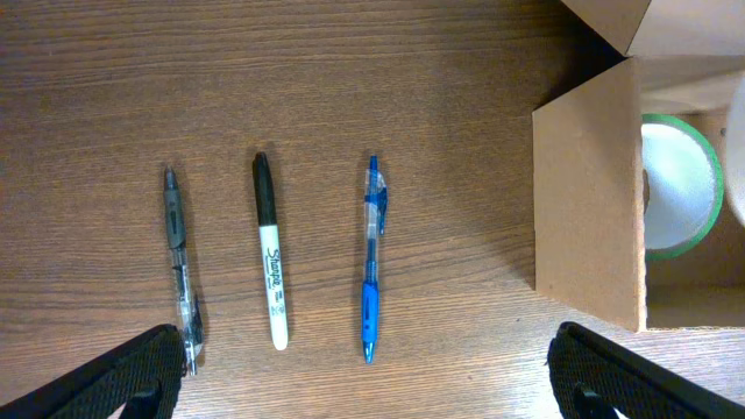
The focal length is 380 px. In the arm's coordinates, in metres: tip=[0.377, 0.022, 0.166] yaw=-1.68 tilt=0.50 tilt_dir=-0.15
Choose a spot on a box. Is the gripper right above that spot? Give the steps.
Box: pixel (681, 35)
Where the gripper would land: (365, 268)
Error right in the picture ≈ 0.150 m
Error up in the picture ≈ 0.123 m
Picture right, in the arm's axes = (cos(yaw), sin(yaw)) = (cos(-1.68), sin(-1.68)) = (-0.109, -0.994)
Picture up, in the arm's axes = (-sin(yaw), cos(yaw)) = (0.994, -0.109)
Move = error right · picture right + error up · picture up = 0.150 · (-0.109, -0.994) + 0.123 · (0.994, -0.109) = (0.106, -0.163) m
New position = tip + move = (0.377, 0.022) + (0.106, -0.163) = (0.483, -0.141) m
Distance to move = √(0.106² + (-0.163)²) = 0.194 m
Lined up (within 0.02 m)? 0.194 ≥ 0.02, so no
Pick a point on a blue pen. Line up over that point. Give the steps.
Blue pen: pixel (376, 191)
Where the gripper would land: (365, 268)
Error right in the picture ≈ 0.007 m
Error up in the picture ≈ 0.053 m
Picture right, in the arm's axes = (cos(yaw), sin(yaw)) = (cos(-1.68), sin(-1.68)) = (-0.109, -0.994)
Picture up, in the arm's axes = (-sin(yaw), cos(yaw)) = (0.994, -0.109)
Move = error right · picture right + error up · picture up = 0.007 · (-0.109, -0.994) + 0.053 · (0.994, -0.109) = (0.052, -0.013) m
New position = tip + move = (0.377, 0.022) + (0.052, -0.013) = (0.429, 0.009) m
Distance to move = √(0.052² + (-0.013)²) = 0.054 m
Lined up already (within 0.02 m)? 0.054 ≥ 0.02, so no
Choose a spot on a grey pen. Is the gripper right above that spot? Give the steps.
Grey pen: pixel (187, 304)
Where the gripper would land: (365, 268)
Error right in the picture ≈ -0.122 m
Error up in the picture ≈ -0.026 m
Picture right, in the arm's axes = (cos(yaw), sin(yaw)) = (cos(-1.68), sin(-1.68)) = (-0.109, -0.994)
Picture up, in the arm's axes = (-sin(yaw), cos(yaw)) = (0.994, -0.109)
Move = error right · picture right + error up · picture up = -0.122 · (-0.109, -0.994) + (-0.026) · (0.994, -0.109) = (-0.013, 0.124) m
New position = tip + move = (0.377, 0.022) + (-0.013, 0.124) = (0.364, 0.146) m
Distance to move = √((-0.013)² + 0.124²) = 0.125 m
Lined up (within 0.02 m)? 0.125 ≥ 0.02, so no
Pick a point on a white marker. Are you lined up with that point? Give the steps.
White marker: pixel (262, 176)
Where the gripper would land: (365, 268)
Error right in the picture ≈ -0.071 m
Error up in the picture ≈ 0.063 m
Picture right, in the arm's axes = (cos(yaw), sin(yaw)) = (cos(-1.68), sin(-1.68)) = (-0.109, -0.994)
Picture up, in the arm's axes = (-sin(yaw), cos(yaw)) = (0.994, -0.109)
Move = error right · picture right + error up · picture up = -0.071 · (-0.109, -0.994) + 0.063 · (0.994, -0.109) = (0.070, 0.064) m
New position = tip + move = (0.377, 0.022) + (0.070, 0.064) = (0.447, 0.086) m
Distance to move = √(0.070² + 0.064²) = 0.095 m
Lined up (within 0.02 m)? 0.095 ≥ 0.02, so no
